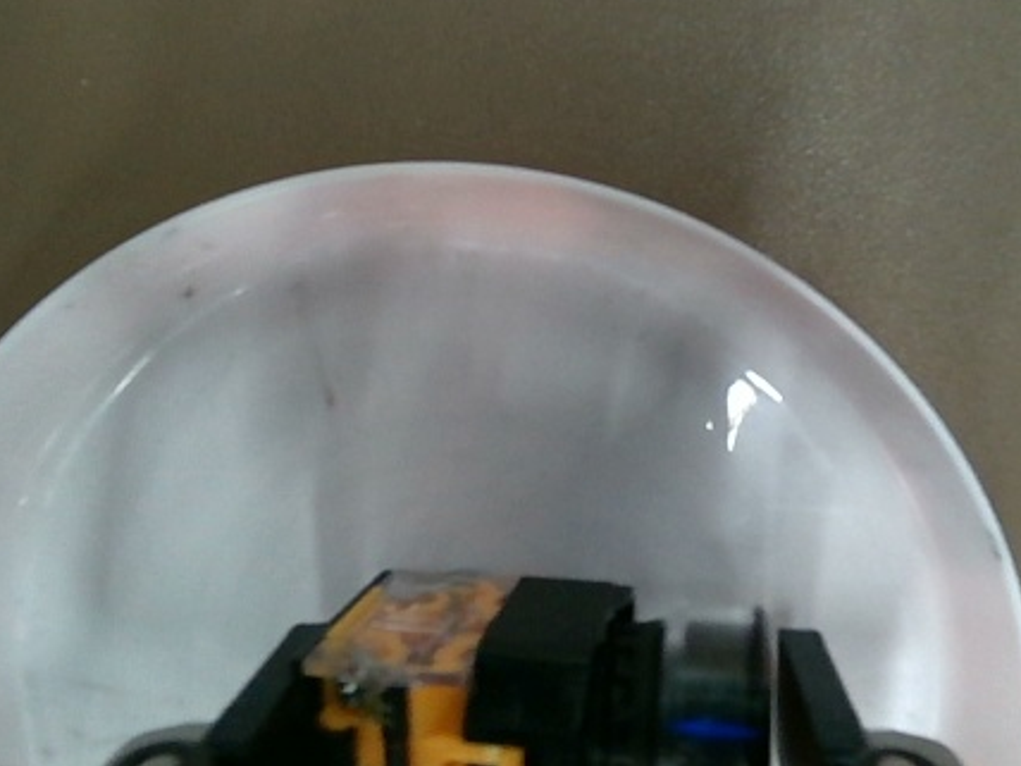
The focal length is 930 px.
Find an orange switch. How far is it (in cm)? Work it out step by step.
Position in the image: (537, 721)
Edges: (319, 716), (770, 707)
Apparent span = √((770 - 319)² + (716 - 707)²) = 451 px
Physical span ≈ 6.4 cm
Depth = focal length × physical span / apparent span = 930 × 6.4 / 451 = 13.2 cm
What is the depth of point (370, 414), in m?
0.155
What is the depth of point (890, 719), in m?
0.159
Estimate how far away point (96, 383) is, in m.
0.149
